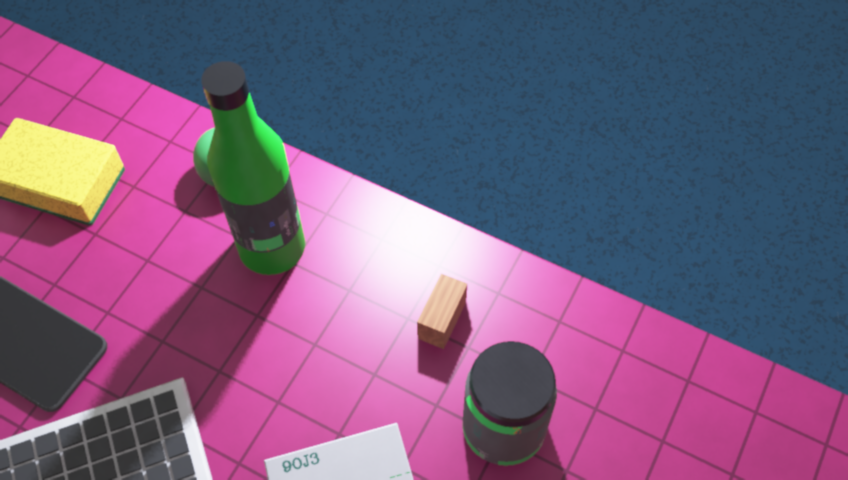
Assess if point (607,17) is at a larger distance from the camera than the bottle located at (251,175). Yes
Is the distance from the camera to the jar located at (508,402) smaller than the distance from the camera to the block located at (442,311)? Yes
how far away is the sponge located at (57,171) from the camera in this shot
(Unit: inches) About 33.9 in
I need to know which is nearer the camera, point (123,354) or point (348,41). Point (123,354)
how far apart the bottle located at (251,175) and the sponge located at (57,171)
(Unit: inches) About 9.5 in
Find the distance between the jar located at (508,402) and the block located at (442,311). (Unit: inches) About 5.2 in
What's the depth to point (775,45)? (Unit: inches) About 79.1 in
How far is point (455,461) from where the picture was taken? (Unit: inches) About 30.1 in
